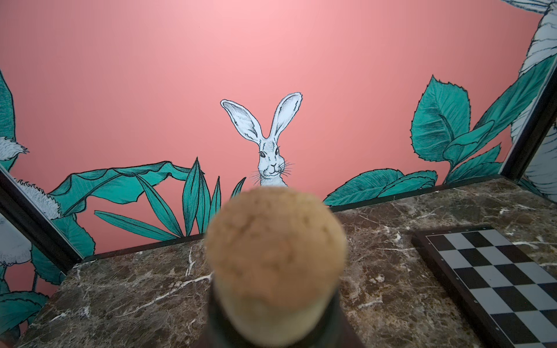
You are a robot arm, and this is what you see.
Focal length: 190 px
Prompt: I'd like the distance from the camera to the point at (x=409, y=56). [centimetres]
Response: about 39.6cm

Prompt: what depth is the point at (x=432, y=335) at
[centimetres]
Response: about 27.6cm

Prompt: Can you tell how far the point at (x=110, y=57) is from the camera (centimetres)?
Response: about 32.8cm

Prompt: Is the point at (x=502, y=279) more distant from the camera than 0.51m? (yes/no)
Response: no

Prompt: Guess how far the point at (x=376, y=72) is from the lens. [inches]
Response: about 15.8in

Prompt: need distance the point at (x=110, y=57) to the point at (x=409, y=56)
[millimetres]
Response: about 558mm

